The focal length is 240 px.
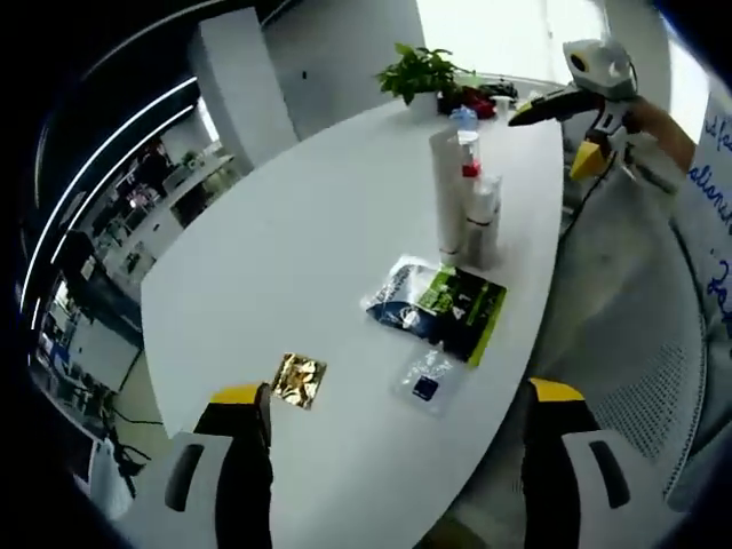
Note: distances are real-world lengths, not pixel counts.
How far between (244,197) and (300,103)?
279.7 centimetres

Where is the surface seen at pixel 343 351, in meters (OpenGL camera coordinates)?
(-0.056, -0.084, -0.282)

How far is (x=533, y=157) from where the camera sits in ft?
1.699

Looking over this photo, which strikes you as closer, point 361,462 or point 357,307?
point 361,462

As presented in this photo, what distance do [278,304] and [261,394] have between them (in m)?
0.295

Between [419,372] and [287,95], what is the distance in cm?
368.2

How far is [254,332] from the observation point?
12.79 inches

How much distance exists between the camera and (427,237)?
1.242ft

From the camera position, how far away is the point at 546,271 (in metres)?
0.292

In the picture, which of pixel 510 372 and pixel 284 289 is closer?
pixel 510 372

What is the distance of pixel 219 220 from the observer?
2.130 ft

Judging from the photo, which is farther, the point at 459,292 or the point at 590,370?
the point at 459,292

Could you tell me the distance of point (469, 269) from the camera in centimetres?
32.1

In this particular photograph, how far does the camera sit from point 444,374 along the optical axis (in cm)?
24.1

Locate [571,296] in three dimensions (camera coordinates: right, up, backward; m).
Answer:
(0.244, -0.020, -0.261)

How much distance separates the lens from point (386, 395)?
0.784 feet

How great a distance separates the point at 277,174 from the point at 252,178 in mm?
183
